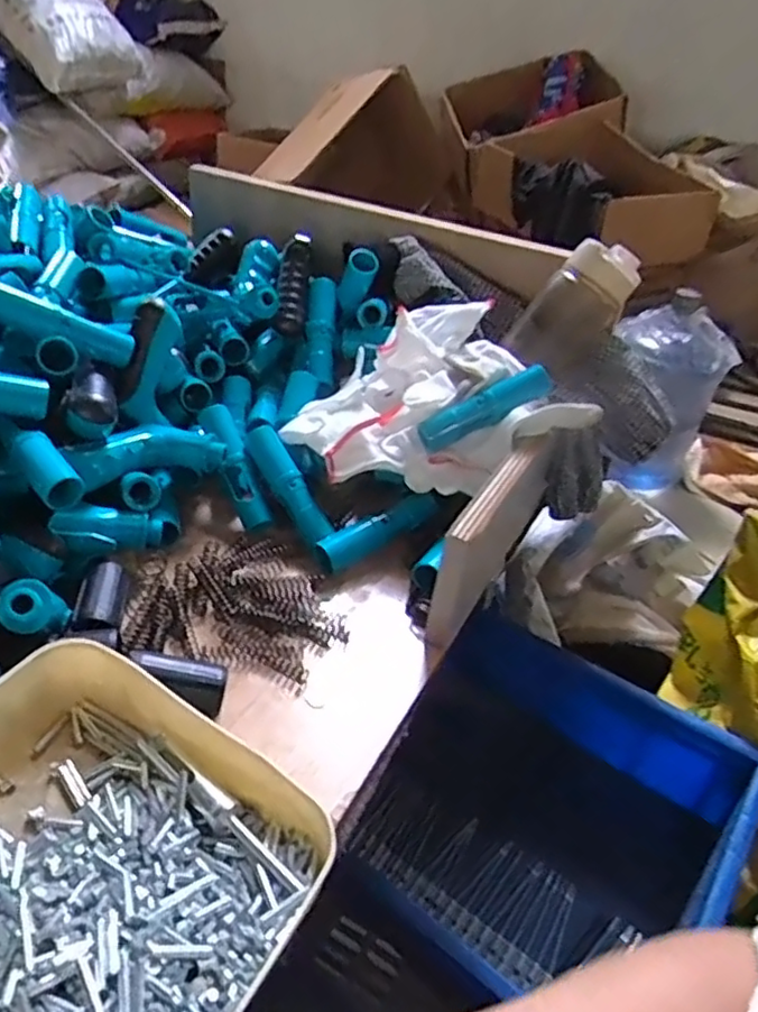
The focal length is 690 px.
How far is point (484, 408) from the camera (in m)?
0.590
